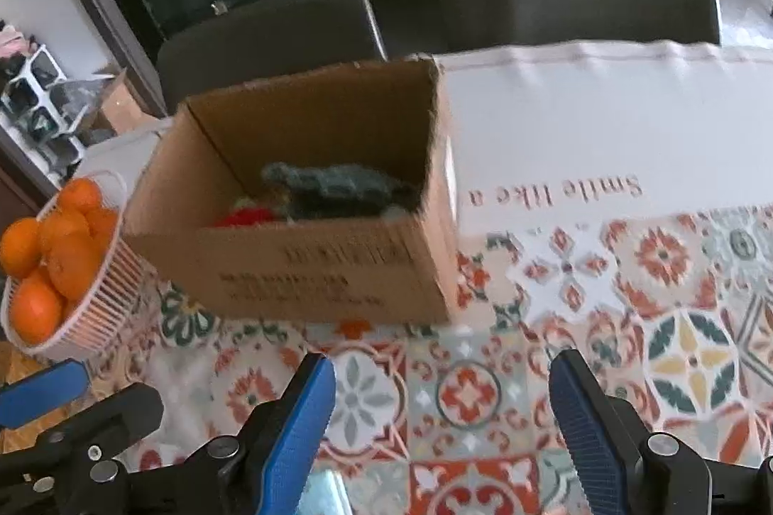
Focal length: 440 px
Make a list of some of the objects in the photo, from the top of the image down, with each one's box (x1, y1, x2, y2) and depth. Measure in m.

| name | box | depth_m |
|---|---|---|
| cardboard box | [124, 60, 456, 323] | 0.343 |
| cardboard box | [95, 70, 158, 135] | 1.313 |
| white plastic basket | [0, 171, 146, 362] | 0.362 |
| orange fruit | [57, 178, 102, 214] | 0.414 |
| orange fruit | [84, 207, 119, 255] | 0.411 |
| orange fruit | [46, 233, 102, 301] | 0.316 |

